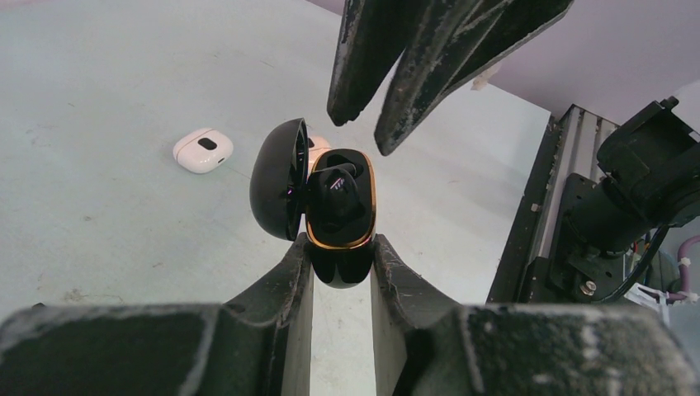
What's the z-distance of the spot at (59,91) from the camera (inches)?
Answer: About 15.3 in.
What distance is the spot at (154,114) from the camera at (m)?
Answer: 0.395 m or so.
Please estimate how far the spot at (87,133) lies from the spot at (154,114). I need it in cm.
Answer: approx 6.7 cm
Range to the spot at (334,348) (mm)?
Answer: 265 mm, roughly.
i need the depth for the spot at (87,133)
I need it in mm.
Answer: Around 357 mm.
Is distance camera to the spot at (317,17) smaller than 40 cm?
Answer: no
